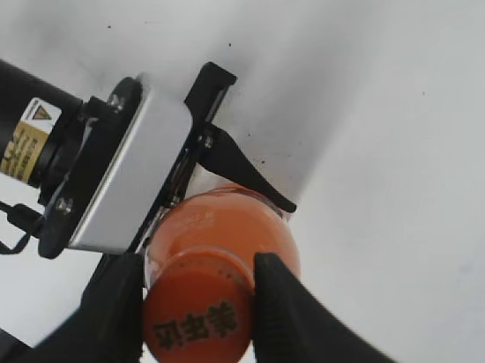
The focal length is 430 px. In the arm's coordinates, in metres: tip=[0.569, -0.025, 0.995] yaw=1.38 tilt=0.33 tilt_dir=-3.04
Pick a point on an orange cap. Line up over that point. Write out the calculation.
Orange cap: pixel (198, 325)
Going straight down, the gripper lands at: (200, 286)
Offset right in the picture ≈ 0.001 m
Offset up in the picture ≈ -0.005 m
Picture right, in the arm's axes = (cos(yaw), sin(yaw)) = (cos(1.38), sin(1.38)) = (0.190, 0.982)
Picture up, in the arm's axes = (-sin(yaw), cos(yaw)) = (-0.982, 0.190)
Move = offset right * picture right + offset up * picture up = 0.001 * (0.190, 0.982) + (-0.005) * (-0.982, 0.190) = (0.005, 0.000) m
Target = tip + move = (0.569, -0.025) + (0.005, 0.000) = (0.574, -0.025) m
Distance to move = sqrt(0.005^2 + 0.000^2) = 0.005 m
Lined up to begin with (within 0.02 m)? 0.005 < 0.02, so yes
